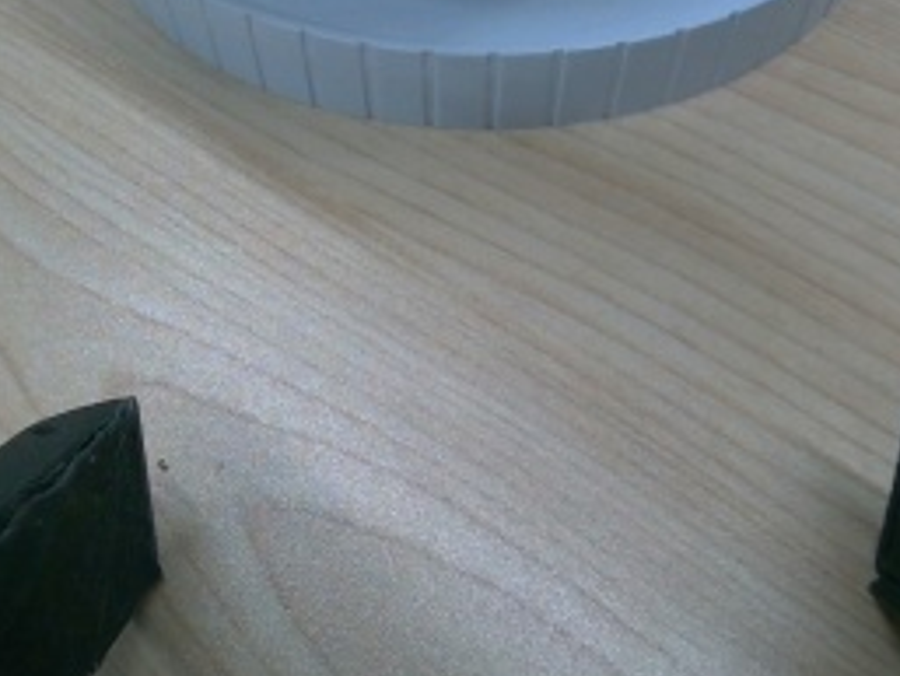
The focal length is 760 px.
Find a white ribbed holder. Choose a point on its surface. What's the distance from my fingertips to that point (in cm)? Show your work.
Where the fingertips would meet: pixel (507, 422), depth ≈ 11.2 cm
White ribbed holder: pixel (495, 43), depth ≈ 11.9 cm
Ahead = object depth - fingertip depth = 11.9 - 11.2 = 0.7 cm
Right of the fingertips ≈ -0.1 cm
Down from the fingertips ≈ -5.9 cm
Distance = √(ahead² + right² + down²) = √(0.7² + (-0.1)² + (-5.9)²) = 5.9 cm
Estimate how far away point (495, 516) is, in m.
0.099
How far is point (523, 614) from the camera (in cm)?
9.3
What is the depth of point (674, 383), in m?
0.107
